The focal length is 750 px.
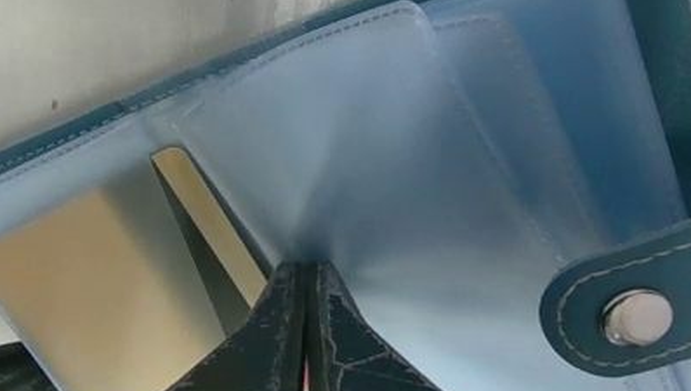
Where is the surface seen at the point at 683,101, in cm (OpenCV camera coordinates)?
(5.0, -1.4, 11.2)

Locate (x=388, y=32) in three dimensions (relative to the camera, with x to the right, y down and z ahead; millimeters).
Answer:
(6, -25, 116)

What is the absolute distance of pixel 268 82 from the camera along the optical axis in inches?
4.93

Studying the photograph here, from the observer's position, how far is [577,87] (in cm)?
11.3

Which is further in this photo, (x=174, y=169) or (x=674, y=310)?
(x=174, y=169)

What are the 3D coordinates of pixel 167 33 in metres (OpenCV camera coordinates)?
(-0.033, -0.030, 0.136)

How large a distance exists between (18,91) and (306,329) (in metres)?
0.086

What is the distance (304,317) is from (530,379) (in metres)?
0.046

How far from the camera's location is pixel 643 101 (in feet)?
0.367

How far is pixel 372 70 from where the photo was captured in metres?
0.118

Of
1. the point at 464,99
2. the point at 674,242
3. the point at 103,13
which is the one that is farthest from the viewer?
the point at 103,13

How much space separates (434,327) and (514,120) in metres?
0.040

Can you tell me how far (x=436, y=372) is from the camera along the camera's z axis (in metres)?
0.136

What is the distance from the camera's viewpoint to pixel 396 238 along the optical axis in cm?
12.8

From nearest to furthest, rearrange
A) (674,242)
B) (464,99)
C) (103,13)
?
(674,242), (464,99), (103,13)

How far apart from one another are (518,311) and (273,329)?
0.151 feet

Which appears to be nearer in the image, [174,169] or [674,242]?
[674,242]

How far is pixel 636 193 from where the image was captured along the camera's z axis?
11.7 cm

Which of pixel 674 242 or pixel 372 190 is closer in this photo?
pixel 674 242

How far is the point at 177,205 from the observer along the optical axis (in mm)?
135

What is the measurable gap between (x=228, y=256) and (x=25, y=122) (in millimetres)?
56

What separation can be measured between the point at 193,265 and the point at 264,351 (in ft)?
0.152

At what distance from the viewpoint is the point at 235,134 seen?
0.129 m
